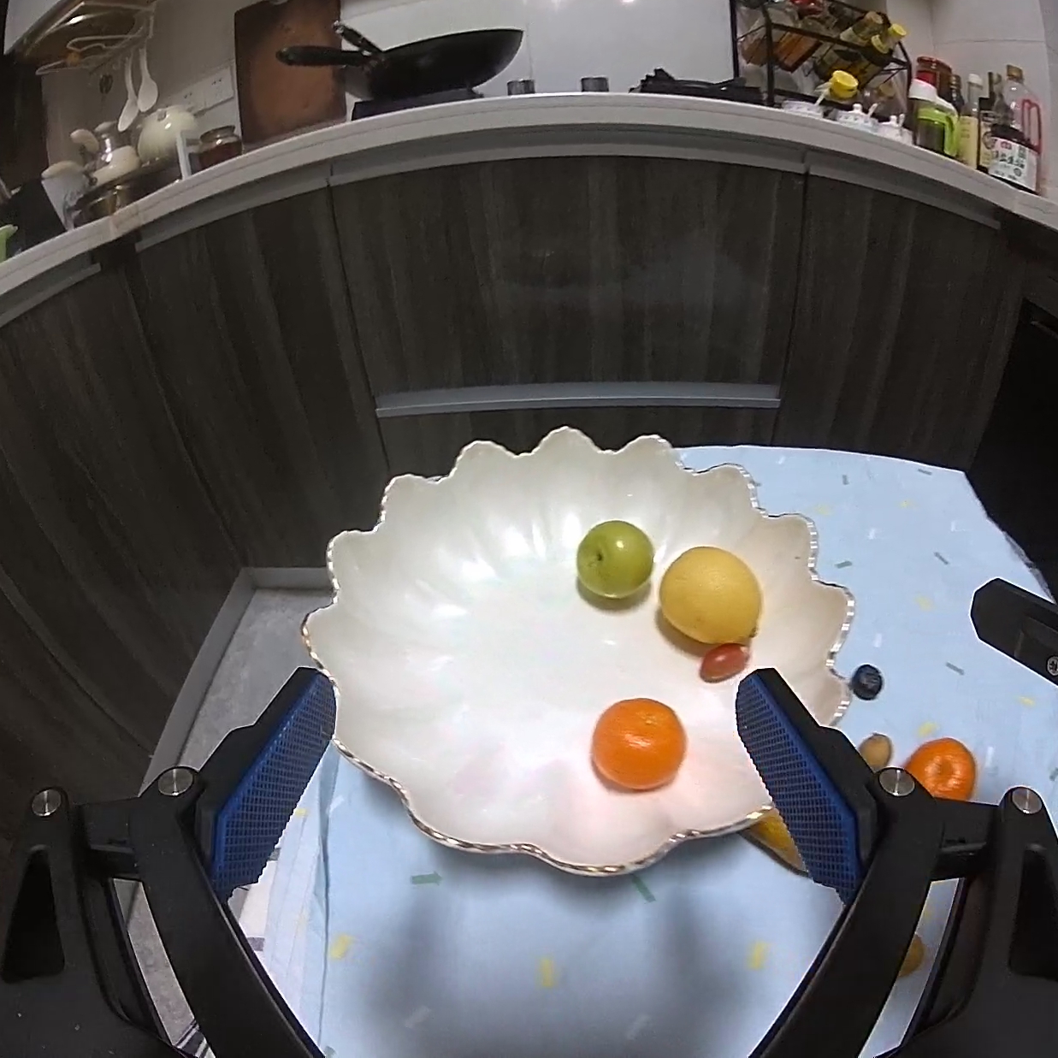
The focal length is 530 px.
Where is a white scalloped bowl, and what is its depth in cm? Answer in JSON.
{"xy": [455, 630], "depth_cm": 31.7}
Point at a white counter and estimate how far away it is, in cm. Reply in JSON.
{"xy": [541, 130], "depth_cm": 47.4}
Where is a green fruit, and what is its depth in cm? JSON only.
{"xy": [615, 558], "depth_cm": 30.3}
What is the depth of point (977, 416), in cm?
64.3
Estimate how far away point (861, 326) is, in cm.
60.0
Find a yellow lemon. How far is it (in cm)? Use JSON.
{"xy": [710, 593], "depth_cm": 27.4}
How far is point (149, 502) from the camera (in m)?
0.682
